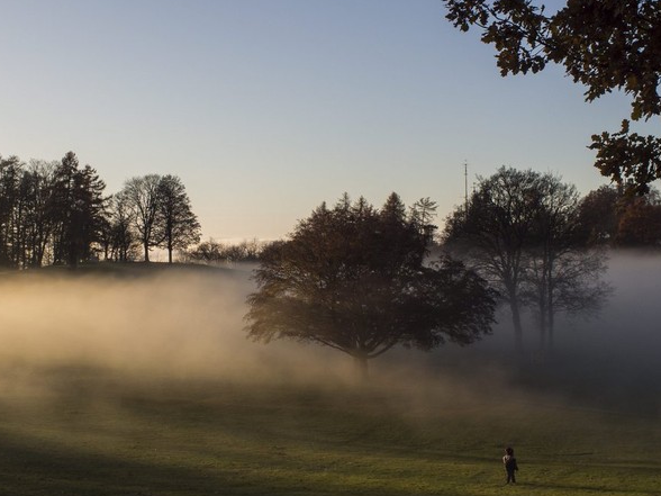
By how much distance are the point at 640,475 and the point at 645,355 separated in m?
45.0

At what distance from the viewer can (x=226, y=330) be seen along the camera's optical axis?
75140 millimetres

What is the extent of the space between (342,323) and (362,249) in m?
5.55

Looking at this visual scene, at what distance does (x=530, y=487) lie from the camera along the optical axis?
84.0ft

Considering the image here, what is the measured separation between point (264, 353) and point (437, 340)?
19.5m

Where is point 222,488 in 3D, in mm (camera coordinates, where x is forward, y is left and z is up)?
(23470, 3552, -7847)

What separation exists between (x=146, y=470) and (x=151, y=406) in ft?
53.6

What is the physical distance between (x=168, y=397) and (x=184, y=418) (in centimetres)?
637

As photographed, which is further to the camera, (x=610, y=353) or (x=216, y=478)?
(x=610, y=353)

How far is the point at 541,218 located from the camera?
6935 centimetres

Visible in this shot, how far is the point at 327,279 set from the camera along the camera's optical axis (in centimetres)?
5194

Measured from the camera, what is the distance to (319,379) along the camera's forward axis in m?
53.9

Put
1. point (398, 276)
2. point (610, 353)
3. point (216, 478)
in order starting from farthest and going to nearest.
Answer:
point (610, 353) → point (398, 276) → point (216, 478)

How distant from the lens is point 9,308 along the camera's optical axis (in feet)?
248

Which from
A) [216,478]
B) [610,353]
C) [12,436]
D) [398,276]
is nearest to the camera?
[216,478]

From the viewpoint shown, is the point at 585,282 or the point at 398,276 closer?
the point at 398,276

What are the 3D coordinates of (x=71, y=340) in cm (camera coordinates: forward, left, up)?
(6527, 2388, -849)

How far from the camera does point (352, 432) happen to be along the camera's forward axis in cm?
3740

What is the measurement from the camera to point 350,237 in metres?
51.8

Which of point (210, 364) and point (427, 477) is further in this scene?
point (210, 364)

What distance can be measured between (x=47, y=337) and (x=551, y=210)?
161 feet

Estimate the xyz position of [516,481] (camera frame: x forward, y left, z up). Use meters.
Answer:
(26.63, -6.75, -8.50)

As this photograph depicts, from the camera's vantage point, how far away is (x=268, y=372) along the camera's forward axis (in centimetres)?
5643
